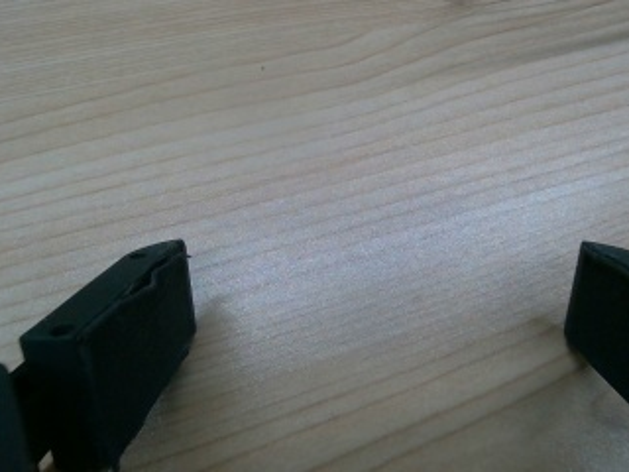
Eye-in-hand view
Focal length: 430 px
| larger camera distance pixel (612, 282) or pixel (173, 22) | pixel (173, 22) |
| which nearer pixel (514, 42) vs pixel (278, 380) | pixel (278, 380) |
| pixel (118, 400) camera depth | 6.5 cm |
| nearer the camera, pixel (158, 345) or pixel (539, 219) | pixel (158, 345) |
